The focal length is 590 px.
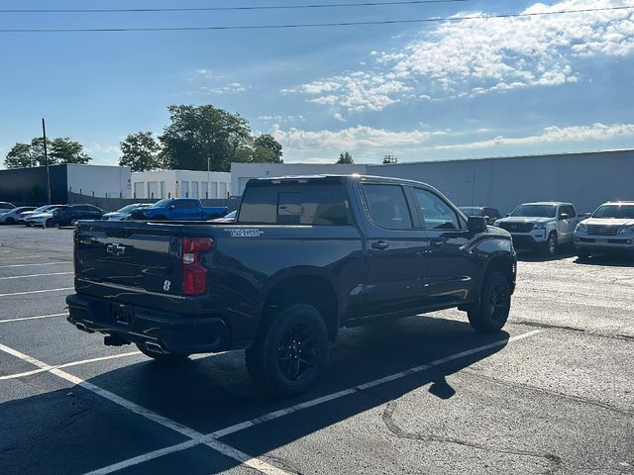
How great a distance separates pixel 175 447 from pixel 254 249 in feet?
5.44

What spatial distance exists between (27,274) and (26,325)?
661 cm

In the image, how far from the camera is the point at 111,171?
2346 inches

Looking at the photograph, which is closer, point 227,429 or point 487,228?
point 227,429

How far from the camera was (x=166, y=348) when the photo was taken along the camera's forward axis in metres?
4.60

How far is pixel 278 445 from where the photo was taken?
431 centimetres

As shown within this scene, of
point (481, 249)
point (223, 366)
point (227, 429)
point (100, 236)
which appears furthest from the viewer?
point (481, 249)

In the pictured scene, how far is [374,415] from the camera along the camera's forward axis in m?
4.93

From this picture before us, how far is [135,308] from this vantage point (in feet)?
16.4

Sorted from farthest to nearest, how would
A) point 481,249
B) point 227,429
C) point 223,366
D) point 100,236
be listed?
point 481,249
point 223,366
point 100,236
point 227,429

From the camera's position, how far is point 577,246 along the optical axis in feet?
59.6

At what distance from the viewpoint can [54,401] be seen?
206 inches

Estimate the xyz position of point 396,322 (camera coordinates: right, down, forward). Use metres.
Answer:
(1.19, 1.27, 8.88)

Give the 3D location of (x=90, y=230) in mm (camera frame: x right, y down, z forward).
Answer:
(-2130, -70, 5582)

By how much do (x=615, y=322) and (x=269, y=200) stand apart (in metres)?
5.55

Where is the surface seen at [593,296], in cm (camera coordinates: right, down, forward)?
(523, 111, 1120)

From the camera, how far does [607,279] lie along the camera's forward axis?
546 inches

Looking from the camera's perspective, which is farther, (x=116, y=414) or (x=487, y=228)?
(x=487, y=228)

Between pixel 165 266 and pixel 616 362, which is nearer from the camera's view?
pixel 165 266

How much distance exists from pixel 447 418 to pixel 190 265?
7.96ft

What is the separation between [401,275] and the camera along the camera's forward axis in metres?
6.48

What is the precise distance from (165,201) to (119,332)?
3075cm

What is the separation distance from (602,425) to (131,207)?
37855 millimetres
